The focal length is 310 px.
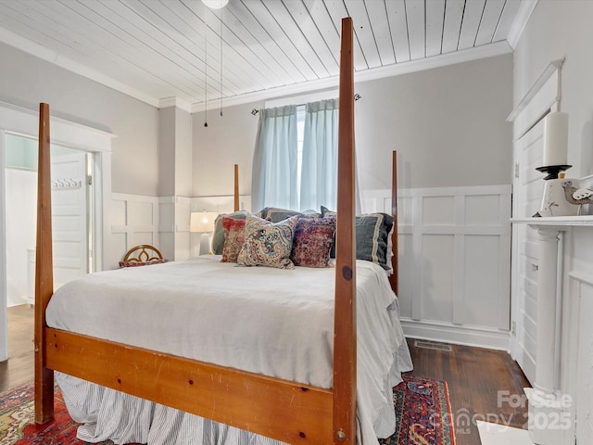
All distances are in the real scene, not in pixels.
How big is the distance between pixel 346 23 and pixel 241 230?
5.45 ft

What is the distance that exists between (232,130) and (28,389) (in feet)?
9.67

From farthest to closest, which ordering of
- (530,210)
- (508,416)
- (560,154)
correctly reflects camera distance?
(530,210)
(508,416)
(560,154)

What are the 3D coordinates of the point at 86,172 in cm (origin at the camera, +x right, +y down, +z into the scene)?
(-218, -51, 320)

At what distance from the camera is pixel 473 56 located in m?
2.67

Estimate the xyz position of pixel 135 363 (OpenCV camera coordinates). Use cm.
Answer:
(-68, 60, 131)

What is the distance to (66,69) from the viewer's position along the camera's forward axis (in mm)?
2848

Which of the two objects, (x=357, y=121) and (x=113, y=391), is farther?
(x=357, y=121)

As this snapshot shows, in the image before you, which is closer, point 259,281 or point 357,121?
point 259,281

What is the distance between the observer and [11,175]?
13.1 feet

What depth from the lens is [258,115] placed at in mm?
3586

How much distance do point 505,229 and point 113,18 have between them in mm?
3478

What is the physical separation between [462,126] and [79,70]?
142 inches

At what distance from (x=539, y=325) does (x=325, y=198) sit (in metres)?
2.04

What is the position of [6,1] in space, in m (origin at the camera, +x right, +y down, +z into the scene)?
(-1.97, -1.51, 2.10)

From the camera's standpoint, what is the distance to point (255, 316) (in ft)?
3.69

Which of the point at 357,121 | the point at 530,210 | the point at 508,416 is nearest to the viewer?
the point at 508,416

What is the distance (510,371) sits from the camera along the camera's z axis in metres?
2.19

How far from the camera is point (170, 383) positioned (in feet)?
4.09

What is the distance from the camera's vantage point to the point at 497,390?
1.93m

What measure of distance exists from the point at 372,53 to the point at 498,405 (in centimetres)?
279

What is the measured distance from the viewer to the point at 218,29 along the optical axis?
2408 mm

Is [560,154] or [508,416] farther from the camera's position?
[508,416]
